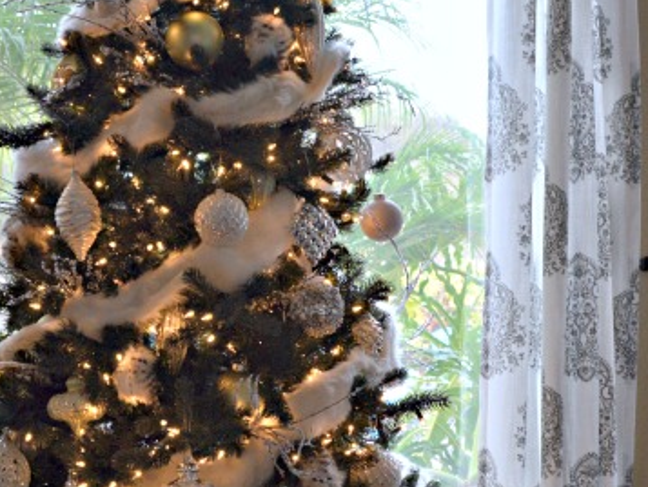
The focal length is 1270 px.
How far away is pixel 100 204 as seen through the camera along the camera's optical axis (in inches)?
78.3

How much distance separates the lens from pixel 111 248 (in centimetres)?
198

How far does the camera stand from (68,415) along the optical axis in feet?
6.31

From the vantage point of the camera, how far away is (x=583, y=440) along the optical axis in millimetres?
2967

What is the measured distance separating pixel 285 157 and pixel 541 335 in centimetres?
120

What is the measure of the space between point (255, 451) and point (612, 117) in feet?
5.00

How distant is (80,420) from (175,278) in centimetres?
26

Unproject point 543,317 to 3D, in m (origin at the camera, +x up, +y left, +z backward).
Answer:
(-0.17, -0.51, -3.00)

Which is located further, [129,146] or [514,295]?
[514,295]

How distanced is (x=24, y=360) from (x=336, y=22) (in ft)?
4.92

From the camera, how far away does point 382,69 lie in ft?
10.5

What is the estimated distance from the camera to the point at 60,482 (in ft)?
6.53

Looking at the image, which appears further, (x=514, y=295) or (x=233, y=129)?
(x=514, y=295)

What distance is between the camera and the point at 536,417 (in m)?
2.98

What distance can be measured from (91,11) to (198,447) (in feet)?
2.38

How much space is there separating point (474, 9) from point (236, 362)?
5.30ft

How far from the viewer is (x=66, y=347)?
1945 mm

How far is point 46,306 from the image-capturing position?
6.63 feet

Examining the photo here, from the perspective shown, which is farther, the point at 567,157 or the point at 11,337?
the point at 567,157

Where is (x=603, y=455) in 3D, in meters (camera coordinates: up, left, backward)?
(-0.49, -0.65, -2.97)

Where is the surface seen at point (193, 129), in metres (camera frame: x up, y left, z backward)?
(0.17, 0.20, -1.97)
